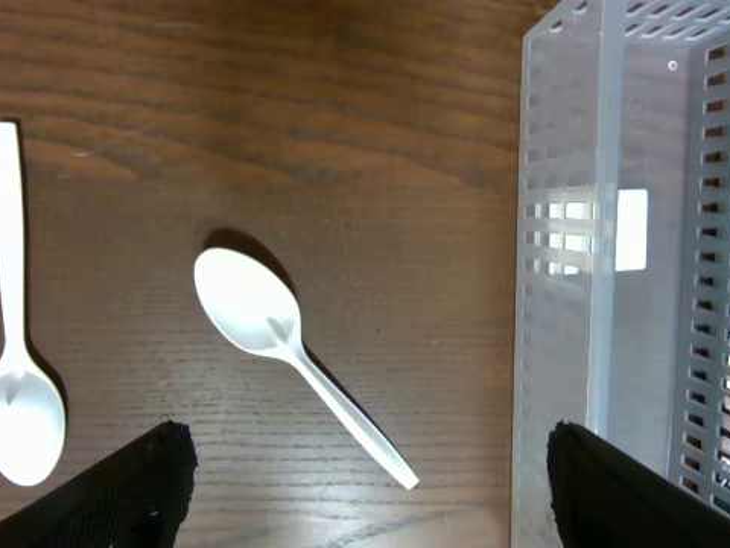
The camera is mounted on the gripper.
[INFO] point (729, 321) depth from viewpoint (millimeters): 260
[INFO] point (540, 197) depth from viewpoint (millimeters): 237
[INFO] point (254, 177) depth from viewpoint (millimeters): 241
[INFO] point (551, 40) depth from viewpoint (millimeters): 226
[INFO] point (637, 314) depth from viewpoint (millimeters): 287
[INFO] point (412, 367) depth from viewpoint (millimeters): 268
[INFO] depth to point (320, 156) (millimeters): 246
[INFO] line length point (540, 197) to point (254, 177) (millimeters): 139
